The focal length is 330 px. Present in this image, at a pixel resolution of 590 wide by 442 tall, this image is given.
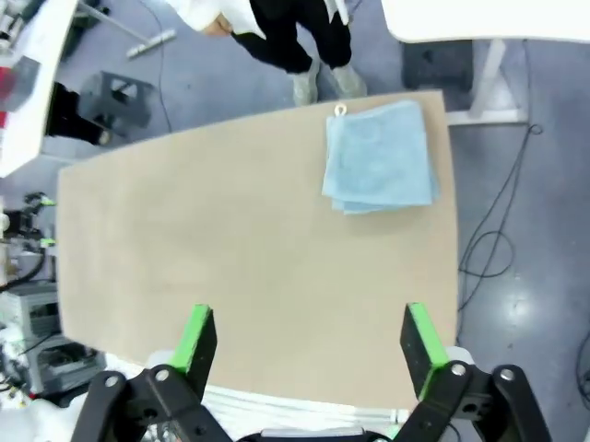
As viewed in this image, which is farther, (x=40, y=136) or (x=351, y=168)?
(x=40, y=136)

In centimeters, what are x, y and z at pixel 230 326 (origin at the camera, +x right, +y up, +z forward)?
(-14.0, -21.0, 68.8)

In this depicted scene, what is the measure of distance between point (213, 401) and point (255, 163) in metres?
0.682

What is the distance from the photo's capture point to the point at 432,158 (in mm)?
555

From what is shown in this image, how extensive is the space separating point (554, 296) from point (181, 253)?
148.3 centimetres

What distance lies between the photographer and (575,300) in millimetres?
1097

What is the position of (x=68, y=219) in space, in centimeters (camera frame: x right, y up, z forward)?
(-75.6, 2.9, 93.4)

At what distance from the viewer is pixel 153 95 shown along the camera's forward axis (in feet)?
6.566

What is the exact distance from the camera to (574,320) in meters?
1.091

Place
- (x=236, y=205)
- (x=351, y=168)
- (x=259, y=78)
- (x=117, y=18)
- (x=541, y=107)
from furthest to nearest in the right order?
(x=117, y=18) > (x=259, y=78) > (x=541, y=107) > (x=236, y=205) > (x=351, y=168)

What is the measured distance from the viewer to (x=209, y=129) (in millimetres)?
729

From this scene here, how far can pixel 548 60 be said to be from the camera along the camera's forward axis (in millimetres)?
1141

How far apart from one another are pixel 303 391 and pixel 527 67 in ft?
5.396

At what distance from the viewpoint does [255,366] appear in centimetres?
66.4

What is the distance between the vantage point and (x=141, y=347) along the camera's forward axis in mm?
789

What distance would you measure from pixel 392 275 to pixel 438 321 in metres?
0.119

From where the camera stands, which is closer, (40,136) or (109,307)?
(109,307)

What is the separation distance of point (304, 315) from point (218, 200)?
0.994ft

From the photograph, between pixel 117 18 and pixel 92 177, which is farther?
pixel 117 18

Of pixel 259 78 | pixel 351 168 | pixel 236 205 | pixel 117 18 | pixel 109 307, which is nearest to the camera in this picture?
pixel 351 168

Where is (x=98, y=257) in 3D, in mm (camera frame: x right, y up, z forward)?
(-581, -85, 863)

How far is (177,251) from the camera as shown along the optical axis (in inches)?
29.41

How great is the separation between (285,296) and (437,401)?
57.4 cm
